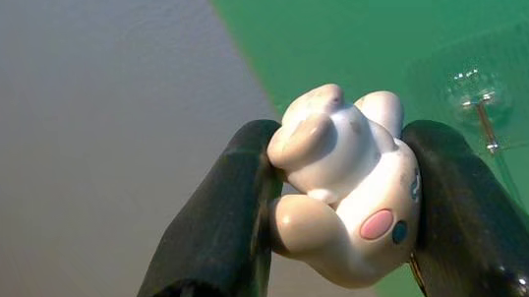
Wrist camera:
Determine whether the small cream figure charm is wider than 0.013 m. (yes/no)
Yes
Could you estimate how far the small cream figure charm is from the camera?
Around 0.075 m
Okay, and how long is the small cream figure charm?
Around 0.038 m
